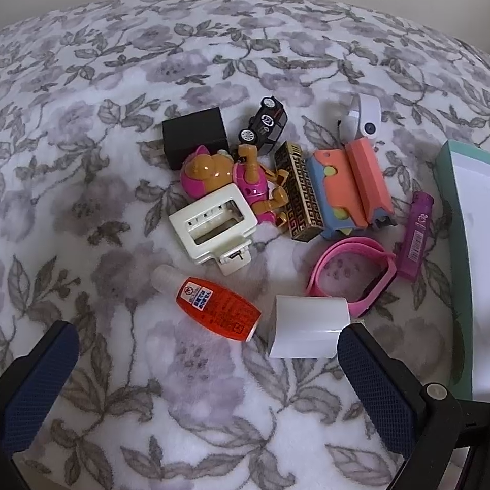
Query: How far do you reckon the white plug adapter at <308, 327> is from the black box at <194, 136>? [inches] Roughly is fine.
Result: 6 inches.
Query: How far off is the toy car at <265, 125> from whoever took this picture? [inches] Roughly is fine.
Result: 9 inches.
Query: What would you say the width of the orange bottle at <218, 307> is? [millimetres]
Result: 26 millimetres.
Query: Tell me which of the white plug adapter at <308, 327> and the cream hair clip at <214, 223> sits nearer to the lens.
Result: The white plug adapter.
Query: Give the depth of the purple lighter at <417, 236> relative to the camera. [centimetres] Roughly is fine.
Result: 20 centimetres.
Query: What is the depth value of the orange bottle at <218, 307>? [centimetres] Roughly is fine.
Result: 18 centimetres.
